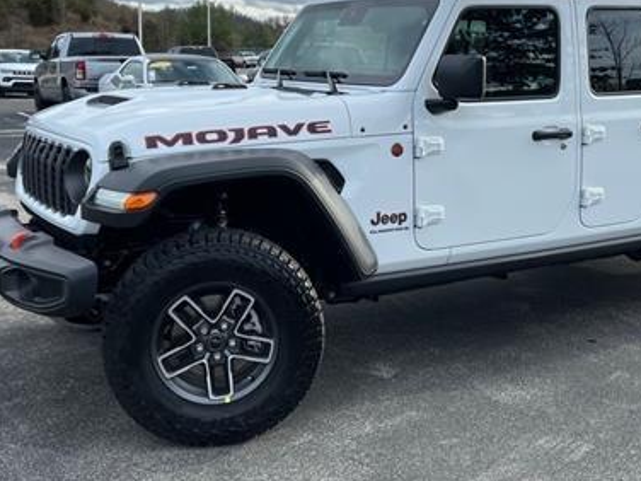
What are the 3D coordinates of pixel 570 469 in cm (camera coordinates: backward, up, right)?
(-318, -86, 94)

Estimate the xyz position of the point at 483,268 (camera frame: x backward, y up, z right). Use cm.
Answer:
(-396, -13, 76)

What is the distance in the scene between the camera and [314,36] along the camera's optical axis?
451cm

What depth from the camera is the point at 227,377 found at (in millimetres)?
3525

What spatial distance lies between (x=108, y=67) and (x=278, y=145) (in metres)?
14.9

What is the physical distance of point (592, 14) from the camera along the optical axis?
414 centimetres

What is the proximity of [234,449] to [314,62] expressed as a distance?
1.97 meters

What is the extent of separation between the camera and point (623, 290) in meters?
5.41

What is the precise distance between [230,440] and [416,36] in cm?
192

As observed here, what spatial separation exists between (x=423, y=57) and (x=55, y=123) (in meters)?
1.69

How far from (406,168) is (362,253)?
443 mm

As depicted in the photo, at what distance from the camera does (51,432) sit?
12.2 feet

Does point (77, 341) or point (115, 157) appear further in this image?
point (77, 341)

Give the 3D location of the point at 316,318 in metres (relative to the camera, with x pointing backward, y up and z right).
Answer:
(-3.53, -0.31, -0.01)

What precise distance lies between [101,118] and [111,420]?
1.29 metres

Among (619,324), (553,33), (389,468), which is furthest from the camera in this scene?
(619,324)

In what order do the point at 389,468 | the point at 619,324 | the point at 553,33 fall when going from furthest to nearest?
the point at 619,324, the point at 553,33, the point at 389,468

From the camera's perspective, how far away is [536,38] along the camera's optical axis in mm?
4017

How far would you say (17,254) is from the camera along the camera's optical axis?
3469 mm

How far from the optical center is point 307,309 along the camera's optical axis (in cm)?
350

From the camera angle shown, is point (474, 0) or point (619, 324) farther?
point (619, 324)

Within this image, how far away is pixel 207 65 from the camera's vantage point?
1385 centimetres
